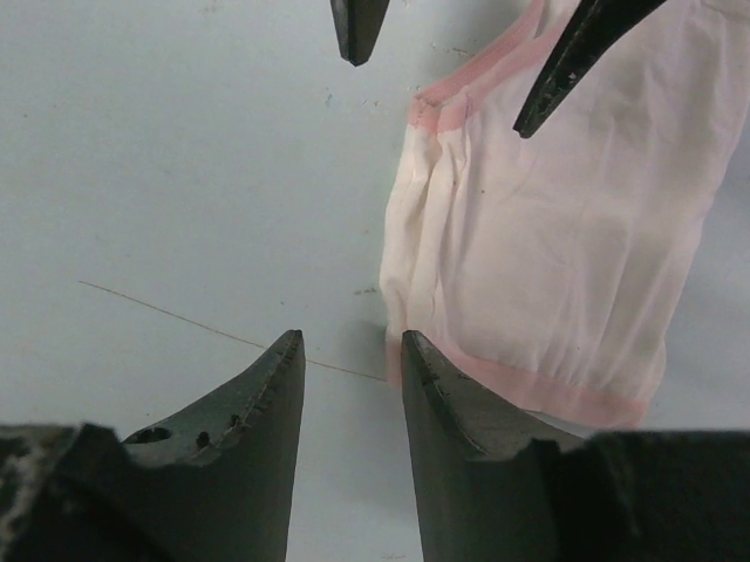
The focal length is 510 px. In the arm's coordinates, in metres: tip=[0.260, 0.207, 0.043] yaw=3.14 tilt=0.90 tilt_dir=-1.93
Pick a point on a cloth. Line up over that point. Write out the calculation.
Cloth: at (544, 225)
Going straight down, the gripper lands at: (315, 326)
Gap right in the picture ≈ 0.100 m
Gap up in the picture ≈ 0.038 m
Picture right, in the arm's axes = (cos(yaw), sin(yaw)) = (cos(3.14), sin(3.14)) = (-1.000, 0.002)
Picture up, in the arm's axes = (-sin(yaw), cos(yaw)) = (-0.002, -1.000)
Move = gap right · picture right + gap up · picture up = 0.100 · (-1.000, 0.002) + 0.038 · (-0.002, -1.000) = (-0.100, -0.038) m
New position = tip + move = (0.260, 0.207) + (-0.100, -0.038) = (0.160, 0.169) m
Length of the move = √((-0.100)² + (-0.038)²) = 0.107 m
Lined up before moving (within 0.02 m)? 0.107 ≥ 0.02, so no
